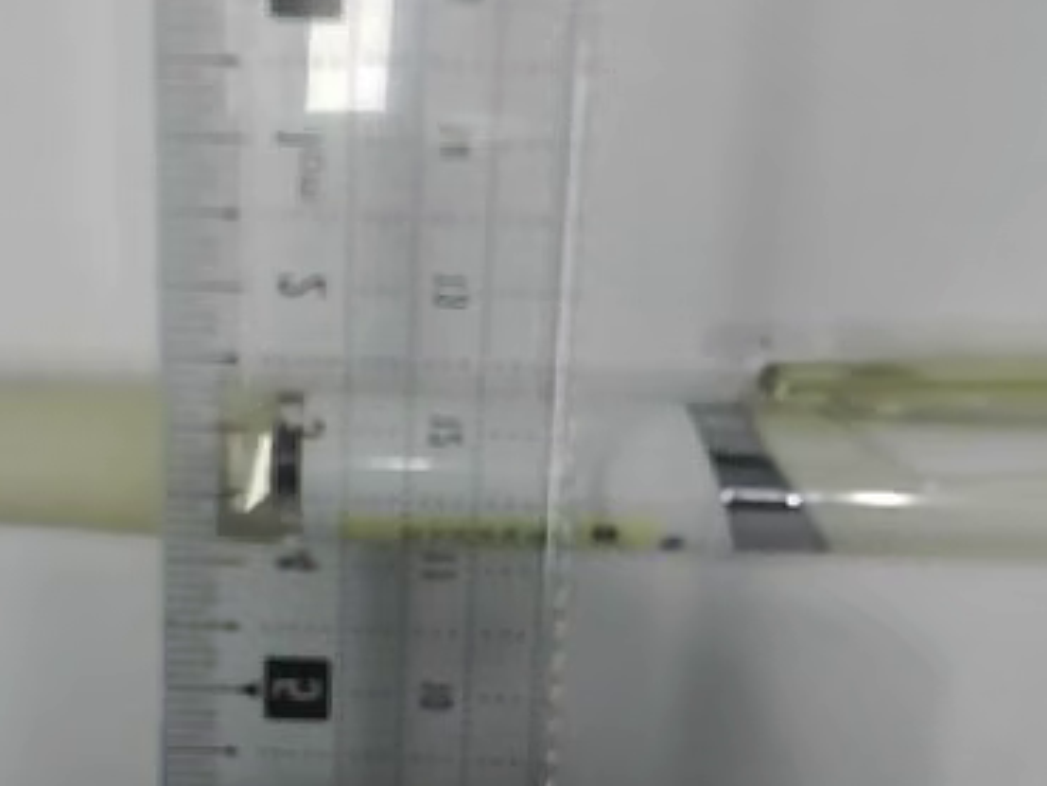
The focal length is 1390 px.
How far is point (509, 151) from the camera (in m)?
0.096
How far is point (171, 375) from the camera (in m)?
0.099
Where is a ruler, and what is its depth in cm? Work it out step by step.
Location: (364, 103)
Edges: (165, 629), (554, 629)
Span in pixels = 554 - 165 = 389 px
Real span ≈ 2.9 cm
Distance = focal length * real span / span in pixels = 1390 * 2.9 / 389 = 10.4 cm
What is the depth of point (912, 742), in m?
0.118
